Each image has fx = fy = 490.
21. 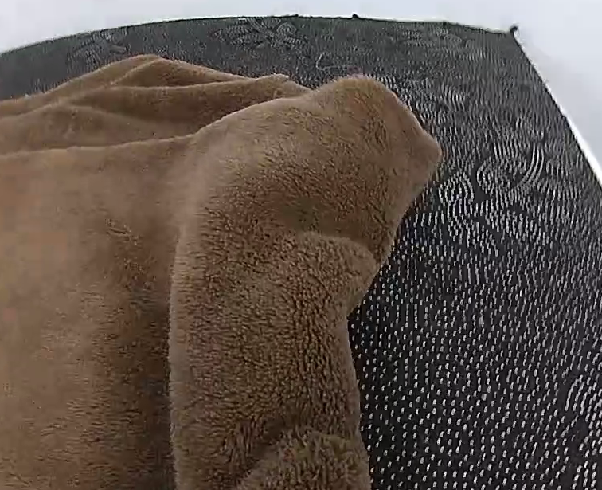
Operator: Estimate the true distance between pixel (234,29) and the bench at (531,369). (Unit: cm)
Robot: 37.7
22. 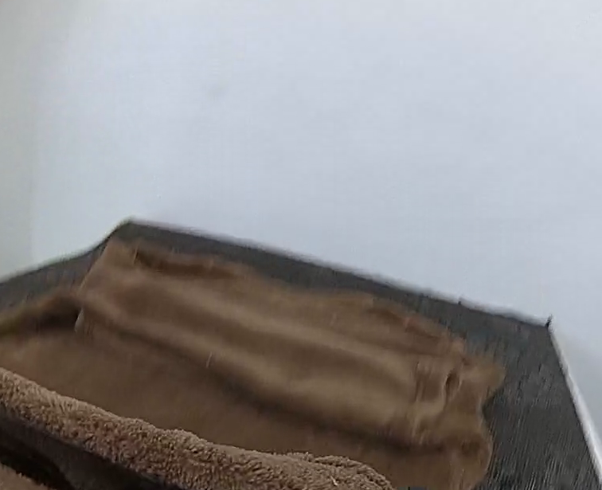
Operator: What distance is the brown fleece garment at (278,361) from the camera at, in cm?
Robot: 40.6
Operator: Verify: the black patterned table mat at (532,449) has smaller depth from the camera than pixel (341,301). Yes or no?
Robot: Yes
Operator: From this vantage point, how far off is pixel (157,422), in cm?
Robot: 32.1
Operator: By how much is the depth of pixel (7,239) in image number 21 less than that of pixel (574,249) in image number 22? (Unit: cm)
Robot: 51.3
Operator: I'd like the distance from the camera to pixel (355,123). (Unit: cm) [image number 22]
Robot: 74.5
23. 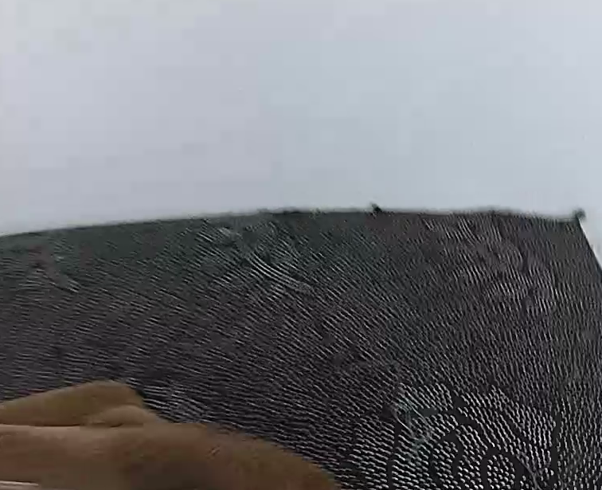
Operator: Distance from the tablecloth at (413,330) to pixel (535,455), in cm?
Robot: 9.3
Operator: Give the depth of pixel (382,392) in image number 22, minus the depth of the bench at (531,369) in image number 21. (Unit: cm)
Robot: 23.4
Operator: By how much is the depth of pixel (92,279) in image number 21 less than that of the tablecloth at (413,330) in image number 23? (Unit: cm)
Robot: 9.6
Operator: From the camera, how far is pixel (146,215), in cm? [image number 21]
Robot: 17.3
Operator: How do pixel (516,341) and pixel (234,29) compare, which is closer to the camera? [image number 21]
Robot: pixel (516,341)
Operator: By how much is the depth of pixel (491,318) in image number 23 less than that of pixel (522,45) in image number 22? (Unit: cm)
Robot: 38.8
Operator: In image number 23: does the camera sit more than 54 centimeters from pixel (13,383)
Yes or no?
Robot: No
